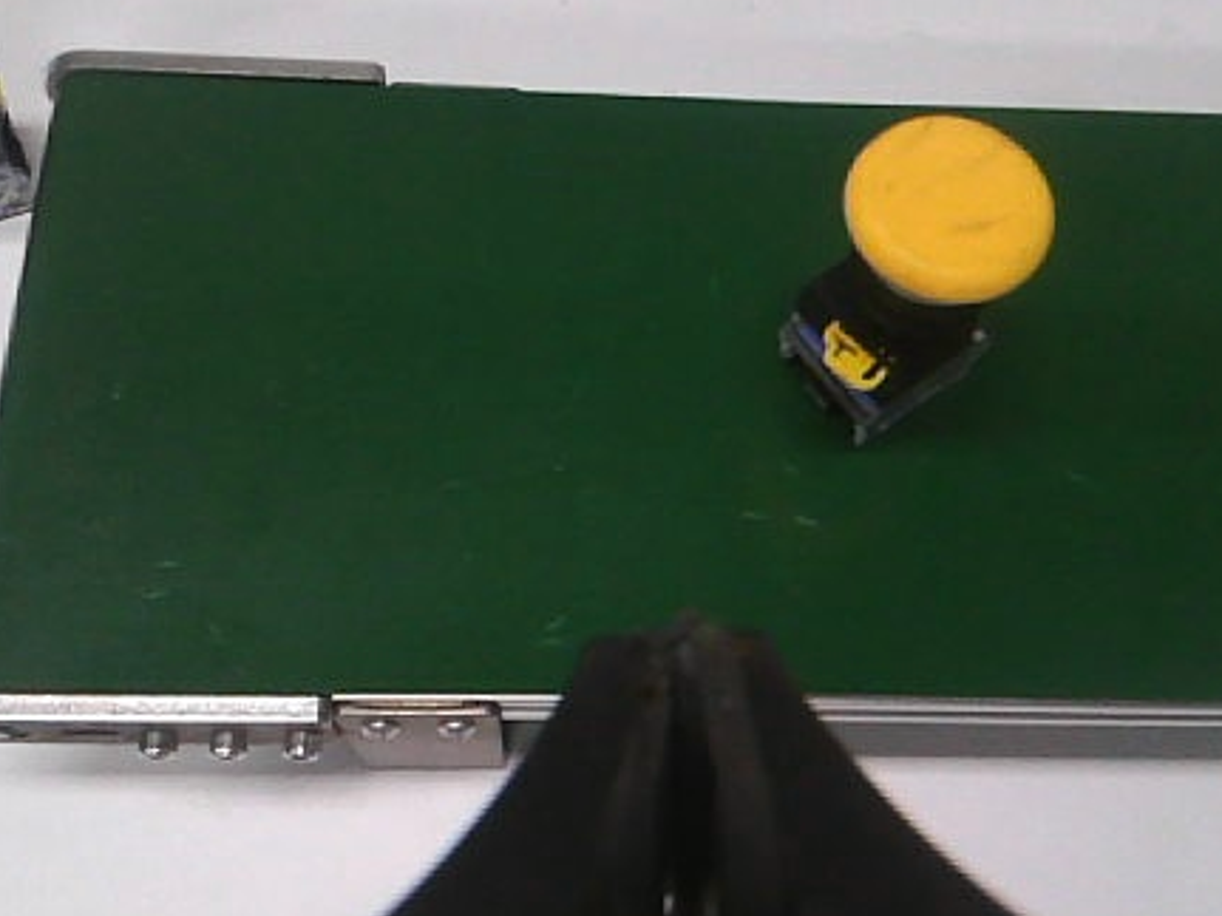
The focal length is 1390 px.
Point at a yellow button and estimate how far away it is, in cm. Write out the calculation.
Position in the image: (951, 202)
Edges: (846, 208), (1053, 208)
Size in the image = 1053 − 846 = 207 px
Real size ≈ 3.7 cm
Depth = focal length × real size ÷ size in the image = 1390 × 3.7 ÷ 207 = 24.8 cm
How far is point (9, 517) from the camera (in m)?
0.291
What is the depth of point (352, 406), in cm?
30.7
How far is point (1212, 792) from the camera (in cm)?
35.6
